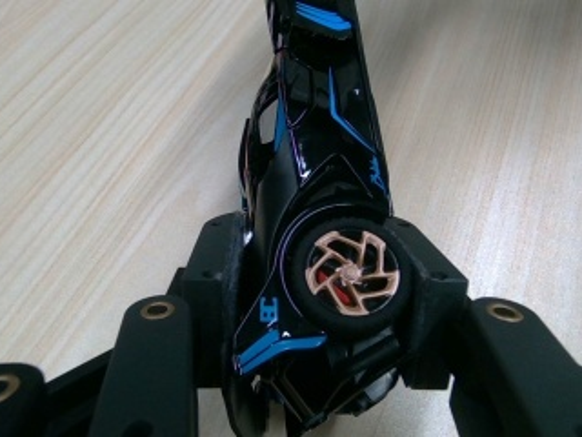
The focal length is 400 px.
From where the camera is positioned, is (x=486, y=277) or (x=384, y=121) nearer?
(x=486, y=277)

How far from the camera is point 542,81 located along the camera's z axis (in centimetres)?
18.1

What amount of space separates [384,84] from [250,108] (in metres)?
0.063

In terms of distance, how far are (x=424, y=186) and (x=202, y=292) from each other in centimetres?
11.2

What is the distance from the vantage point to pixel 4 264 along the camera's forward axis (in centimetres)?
14.8

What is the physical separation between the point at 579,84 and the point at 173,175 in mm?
181

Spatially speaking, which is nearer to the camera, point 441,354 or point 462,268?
point 441,354

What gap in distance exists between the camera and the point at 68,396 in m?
0.061

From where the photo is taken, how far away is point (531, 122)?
16.9 cm

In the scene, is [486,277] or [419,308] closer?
[419,308]

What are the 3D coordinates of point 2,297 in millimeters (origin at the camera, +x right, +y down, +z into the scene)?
(-108, 30, 142)

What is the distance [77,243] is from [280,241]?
109mm

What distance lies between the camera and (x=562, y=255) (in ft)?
0.463

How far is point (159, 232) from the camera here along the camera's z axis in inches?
5.99

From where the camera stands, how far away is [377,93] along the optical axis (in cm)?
18.1

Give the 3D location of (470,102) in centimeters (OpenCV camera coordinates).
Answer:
(7.8, -5.1, 17.6)

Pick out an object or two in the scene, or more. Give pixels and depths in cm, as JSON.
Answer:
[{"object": "pale wooden table", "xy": [48, 137], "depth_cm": 17.8}, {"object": "glossy black toy car", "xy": [313, 172], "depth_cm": 8.1}]

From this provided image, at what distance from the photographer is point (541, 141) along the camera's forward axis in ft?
0.541
